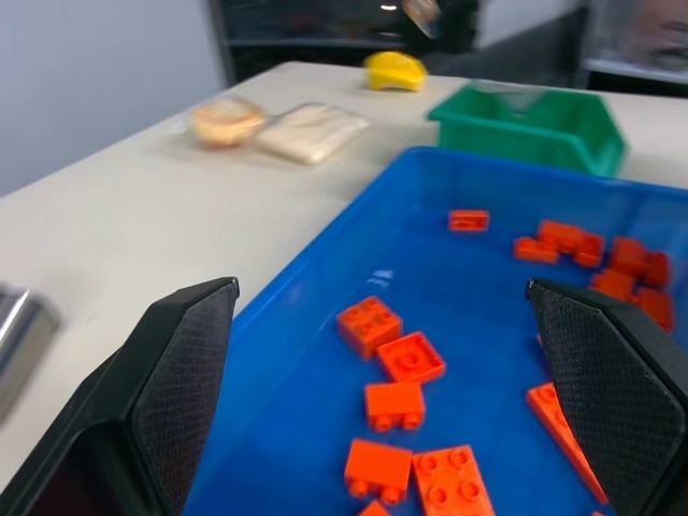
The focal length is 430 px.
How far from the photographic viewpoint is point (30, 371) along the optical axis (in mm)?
285

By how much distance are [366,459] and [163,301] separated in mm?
161

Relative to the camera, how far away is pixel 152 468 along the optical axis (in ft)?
0.196

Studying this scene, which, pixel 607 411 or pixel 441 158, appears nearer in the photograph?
pixel 607 411

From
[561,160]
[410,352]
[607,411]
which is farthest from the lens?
[561,160]

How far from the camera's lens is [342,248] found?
0.967 feet

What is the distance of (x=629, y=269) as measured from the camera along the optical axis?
0.307m

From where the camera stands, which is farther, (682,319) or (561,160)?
(561,160)

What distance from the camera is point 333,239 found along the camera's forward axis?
28.2cm

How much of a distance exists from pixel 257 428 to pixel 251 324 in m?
0.062

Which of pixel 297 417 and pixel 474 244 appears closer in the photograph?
pixel 297 417

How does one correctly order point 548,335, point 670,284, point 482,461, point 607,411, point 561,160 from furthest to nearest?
point 561,160, point 670,284, point 482,461, point 548,335, point 607,411

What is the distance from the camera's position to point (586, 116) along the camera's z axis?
0.435 metres

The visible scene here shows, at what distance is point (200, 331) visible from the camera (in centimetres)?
7.8

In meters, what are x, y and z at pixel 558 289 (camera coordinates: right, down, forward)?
(0.047, 0.006, 0.092)

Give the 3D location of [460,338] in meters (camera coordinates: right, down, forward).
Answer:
(0.077, 0.050, 0.276)

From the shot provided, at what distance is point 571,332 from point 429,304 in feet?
0.720

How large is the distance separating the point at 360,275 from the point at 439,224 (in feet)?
0.330

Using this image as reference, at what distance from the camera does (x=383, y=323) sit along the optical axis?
26.8cm

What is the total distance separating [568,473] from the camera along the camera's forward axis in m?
0.206

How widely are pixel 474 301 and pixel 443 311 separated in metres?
0.025

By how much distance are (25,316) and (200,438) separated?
275mm

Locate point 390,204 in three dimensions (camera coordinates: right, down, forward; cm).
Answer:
(4.0, -4.7, 35.1)
